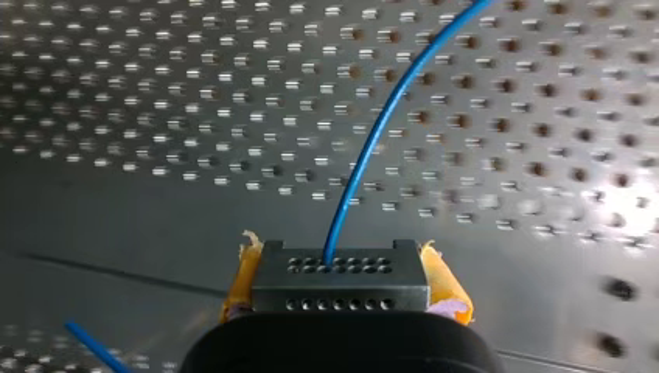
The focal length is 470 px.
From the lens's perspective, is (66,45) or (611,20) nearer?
(611,20)

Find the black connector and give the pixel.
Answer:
[339, 275]

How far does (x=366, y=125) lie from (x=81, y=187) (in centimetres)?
18.5

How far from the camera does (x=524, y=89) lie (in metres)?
0.237

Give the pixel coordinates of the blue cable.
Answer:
(370,151)

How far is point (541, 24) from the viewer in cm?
23.2

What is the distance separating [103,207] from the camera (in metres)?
0.295

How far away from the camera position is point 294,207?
0.269 metres

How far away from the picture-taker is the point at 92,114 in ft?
0.949

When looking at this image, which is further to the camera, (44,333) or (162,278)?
(44,333)

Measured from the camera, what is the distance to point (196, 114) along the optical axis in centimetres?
27.5

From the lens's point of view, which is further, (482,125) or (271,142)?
(271,142)

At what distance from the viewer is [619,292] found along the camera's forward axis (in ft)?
0.778

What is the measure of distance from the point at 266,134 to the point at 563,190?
0.527 feet

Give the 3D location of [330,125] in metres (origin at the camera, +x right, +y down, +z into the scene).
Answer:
(-0.001, -0.041, 0.259)

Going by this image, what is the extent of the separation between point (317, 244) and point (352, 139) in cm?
6.3

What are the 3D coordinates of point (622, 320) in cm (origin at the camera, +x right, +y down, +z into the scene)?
(14.8, 6.2, 23.8)

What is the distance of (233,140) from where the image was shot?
27.2cm

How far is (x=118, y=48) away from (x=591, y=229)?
28.2 cm
